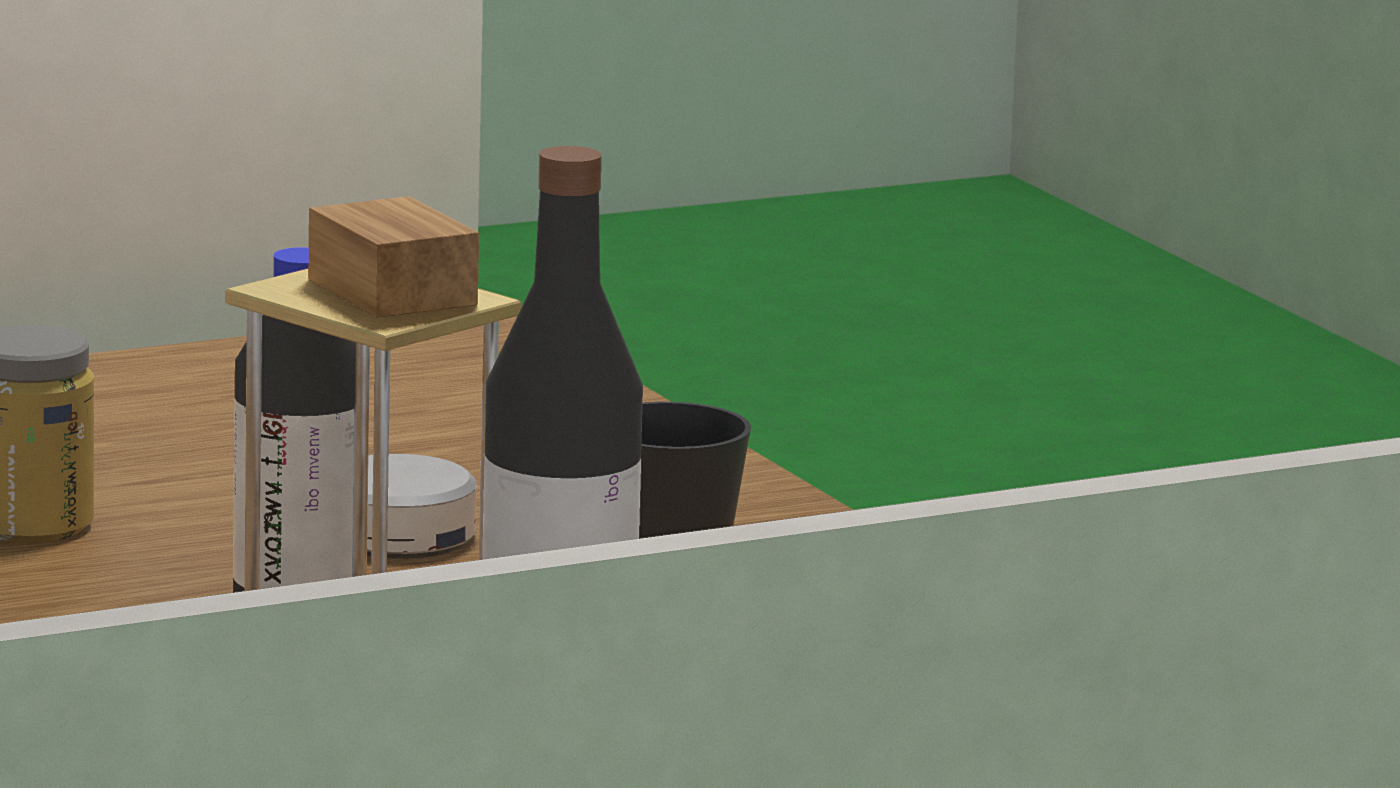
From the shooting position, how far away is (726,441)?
3.08m

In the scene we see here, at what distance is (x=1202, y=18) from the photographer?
6996 millimetres

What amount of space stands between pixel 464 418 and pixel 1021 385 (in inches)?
125.43

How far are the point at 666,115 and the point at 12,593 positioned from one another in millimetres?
4159

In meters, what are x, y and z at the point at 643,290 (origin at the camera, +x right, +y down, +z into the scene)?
(-0.066, -0.121, 6.888)

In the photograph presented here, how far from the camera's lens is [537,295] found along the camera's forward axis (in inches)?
111.02

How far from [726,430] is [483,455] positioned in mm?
204

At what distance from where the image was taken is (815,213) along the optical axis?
7.25 m

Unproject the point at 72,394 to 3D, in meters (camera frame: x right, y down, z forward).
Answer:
(-0.337, 0.000, 3.154)

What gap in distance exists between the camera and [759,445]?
6317 millimetres

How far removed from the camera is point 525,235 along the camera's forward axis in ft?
23.31

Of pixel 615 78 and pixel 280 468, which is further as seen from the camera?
pixel 615 78

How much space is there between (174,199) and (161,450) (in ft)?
0.99

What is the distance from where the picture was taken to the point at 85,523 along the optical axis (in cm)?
318.5

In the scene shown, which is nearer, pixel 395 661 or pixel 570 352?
pixel 395 661

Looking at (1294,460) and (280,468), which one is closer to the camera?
(1294,460)

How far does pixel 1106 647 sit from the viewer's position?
104.37 inches
